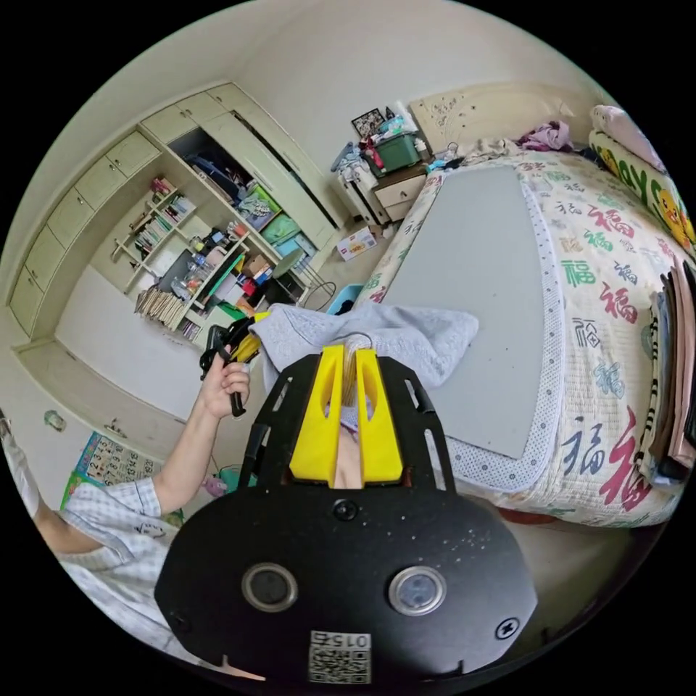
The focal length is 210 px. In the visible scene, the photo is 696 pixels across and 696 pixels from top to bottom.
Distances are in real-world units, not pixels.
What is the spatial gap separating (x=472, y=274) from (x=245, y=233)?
2.343 m

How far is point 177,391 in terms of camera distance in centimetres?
214.2

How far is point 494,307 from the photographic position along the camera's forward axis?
1.470ft

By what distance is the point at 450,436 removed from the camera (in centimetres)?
36.3

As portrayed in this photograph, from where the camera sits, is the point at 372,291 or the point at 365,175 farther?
the point at 365,175

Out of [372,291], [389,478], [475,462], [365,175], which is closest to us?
[389,478]

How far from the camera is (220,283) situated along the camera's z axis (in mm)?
2094

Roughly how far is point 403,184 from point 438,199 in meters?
0.929

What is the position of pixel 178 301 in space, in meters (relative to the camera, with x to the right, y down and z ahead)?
(-1.737, -0.540, 1.612)

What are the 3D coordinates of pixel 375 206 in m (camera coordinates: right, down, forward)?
(0.285, -1.690, 1.997)

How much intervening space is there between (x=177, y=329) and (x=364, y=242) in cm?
233.7

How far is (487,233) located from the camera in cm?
58.8

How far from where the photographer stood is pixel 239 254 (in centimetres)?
201.1

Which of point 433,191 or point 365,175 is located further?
point 365,175

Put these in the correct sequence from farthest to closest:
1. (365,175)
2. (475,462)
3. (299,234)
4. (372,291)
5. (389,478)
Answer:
(299,234) > (365,175) > (372,291) > (475,462) > (389,478)

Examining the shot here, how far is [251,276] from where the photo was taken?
2246mm

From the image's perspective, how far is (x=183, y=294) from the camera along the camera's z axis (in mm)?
1724

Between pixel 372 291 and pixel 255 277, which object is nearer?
pixel 372 291

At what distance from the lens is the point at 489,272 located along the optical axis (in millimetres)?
509

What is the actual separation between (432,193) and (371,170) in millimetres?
1239

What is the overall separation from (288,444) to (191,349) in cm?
296.2

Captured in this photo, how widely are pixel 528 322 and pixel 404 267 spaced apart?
19.68 inches

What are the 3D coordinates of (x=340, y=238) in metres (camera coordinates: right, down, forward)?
(-0.147, -1.707, 2.760)
